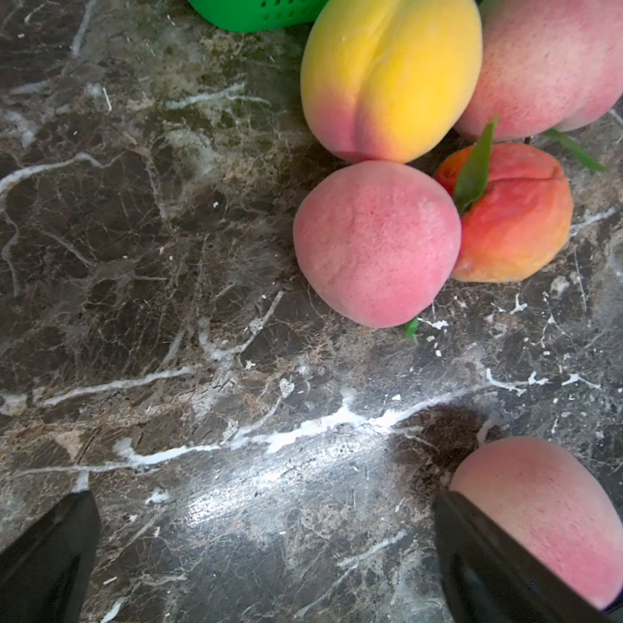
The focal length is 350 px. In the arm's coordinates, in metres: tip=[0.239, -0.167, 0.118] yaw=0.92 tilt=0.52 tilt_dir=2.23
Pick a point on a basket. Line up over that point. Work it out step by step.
Basket: at (247, 20)
Where the gripper would land: (235, 408)
Error right in the image ~ 0.006 m
Error up in the image ~ 0.200 m
Image right, in the arm's axes = (cos(yaw), sin(yaw)) = (cos(0.92), sin(0.92)) = (0.606, 0.796)
Image up, in the arm's axes = (-sin(yaw), cos(yaw)) = (-0.796, 0.606)
Move = error right * image right + error up * image up = 0.006 * (0.606, 0.796) + 0.200 * (-0.796, 0.606) = (-0.156, 0.126) m
Goal = tip + move = (0.239, -0.167) + (-0.156, 0.126) = (0.083, -0.041) m
Distance to move = sqrt((-0.156)**2 + 0.126**2) = 0.201 m
Already lined up (within 0.02 m)? 0.201 >= 0.02, so no
